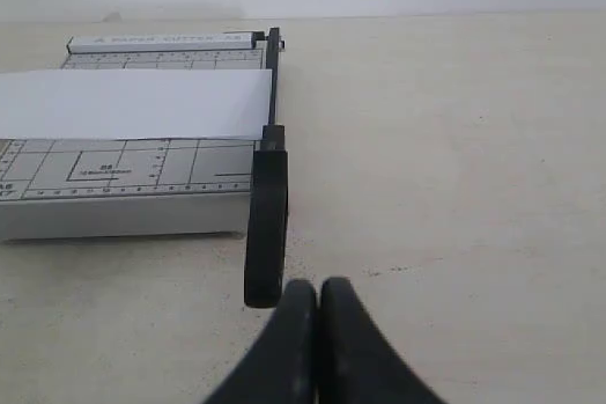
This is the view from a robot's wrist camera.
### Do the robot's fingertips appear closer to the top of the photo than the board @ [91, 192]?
No.

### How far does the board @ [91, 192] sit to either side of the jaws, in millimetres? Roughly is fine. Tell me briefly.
That's 138mm to the left.

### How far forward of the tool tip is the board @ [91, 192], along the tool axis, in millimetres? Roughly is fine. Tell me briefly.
227mm from the fingertips.

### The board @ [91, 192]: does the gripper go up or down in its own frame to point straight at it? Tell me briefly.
The gripper should go down.

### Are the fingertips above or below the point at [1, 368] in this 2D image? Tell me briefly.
In the 2D image, the fingertips are above the point at [1, 368].

